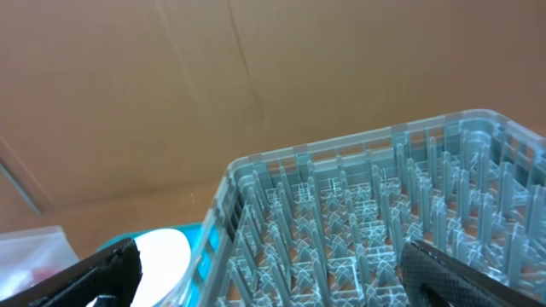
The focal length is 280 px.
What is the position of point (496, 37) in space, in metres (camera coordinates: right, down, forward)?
(0.432, -0.218, 0.523)

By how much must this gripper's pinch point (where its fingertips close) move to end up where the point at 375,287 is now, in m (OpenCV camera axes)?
(0.132, 0.136, 0.250)

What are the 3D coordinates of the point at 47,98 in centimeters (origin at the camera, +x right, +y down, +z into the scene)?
(-57.3, -13.7, 70.2)

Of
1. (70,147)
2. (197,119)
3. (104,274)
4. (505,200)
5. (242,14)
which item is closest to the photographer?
(104,274)

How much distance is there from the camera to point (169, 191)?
77.2cm

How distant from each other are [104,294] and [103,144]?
0.78 metres

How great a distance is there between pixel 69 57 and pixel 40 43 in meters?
0.07

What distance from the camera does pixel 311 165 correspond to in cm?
55.1

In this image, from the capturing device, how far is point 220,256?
0.43 m

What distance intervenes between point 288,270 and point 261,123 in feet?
1.18

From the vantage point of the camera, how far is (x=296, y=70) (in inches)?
23.47

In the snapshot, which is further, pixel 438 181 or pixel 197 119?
pixel 197 119

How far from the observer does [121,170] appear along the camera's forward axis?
0.78m

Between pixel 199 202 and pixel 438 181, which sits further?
pixel 199 202

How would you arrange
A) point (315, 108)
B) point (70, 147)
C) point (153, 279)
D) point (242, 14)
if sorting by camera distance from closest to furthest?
point (153, 279), point (242, 14), point (315, 108), point (70, 147)

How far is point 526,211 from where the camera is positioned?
33.1cm

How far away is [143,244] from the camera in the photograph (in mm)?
555

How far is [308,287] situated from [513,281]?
228mm

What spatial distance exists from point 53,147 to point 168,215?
1.359 feet

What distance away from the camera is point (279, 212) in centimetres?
43.7

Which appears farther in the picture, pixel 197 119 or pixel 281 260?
pixel 197 119

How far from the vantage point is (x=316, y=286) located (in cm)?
36.5

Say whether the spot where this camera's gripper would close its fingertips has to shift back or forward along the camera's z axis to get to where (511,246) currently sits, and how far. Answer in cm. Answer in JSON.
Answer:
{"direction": "forward", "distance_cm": 19.0}

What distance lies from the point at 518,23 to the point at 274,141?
52.6 centimetres

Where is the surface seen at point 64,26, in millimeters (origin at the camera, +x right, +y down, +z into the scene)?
(-462, -283, 614)

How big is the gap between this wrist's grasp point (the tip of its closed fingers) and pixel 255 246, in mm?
390

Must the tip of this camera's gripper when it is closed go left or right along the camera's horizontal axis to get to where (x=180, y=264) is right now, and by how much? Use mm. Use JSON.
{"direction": "left", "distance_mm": 160}
